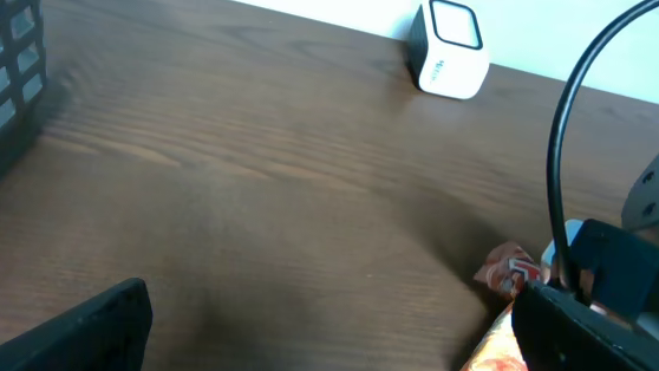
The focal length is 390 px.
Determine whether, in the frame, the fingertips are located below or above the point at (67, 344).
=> Above.
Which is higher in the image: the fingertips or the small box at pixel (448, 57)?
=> The small box at pixel (448, 57).
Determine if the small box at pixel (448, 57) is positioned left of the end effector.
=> No.
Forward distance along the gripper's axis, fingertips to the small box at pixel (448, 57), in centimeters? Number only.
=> 41.6
